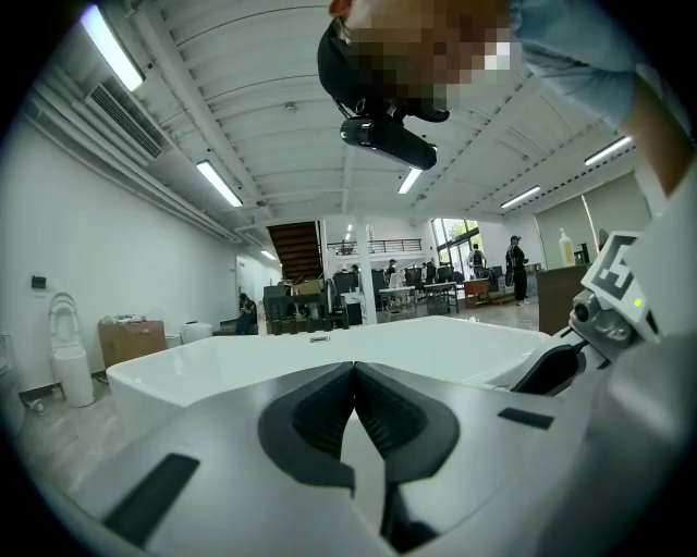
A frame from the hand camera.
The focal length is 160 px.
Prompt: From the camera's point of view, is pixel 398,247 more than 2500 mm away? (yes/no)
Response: yes

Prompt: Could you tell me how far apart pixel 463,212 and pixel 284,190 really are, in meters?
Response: My estimate is 4.638 m.

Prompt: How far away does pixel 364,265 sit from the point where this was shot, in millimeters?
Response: It's 3587 mm away.

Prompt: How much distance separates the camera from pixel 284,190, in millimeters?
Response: The camera is 2812 mm from pixel 284,190.

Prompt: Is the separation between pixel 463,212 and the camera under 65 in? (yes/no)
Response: no

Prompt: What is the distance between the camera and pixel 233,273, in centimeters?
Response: Maybe 409.5 cm.

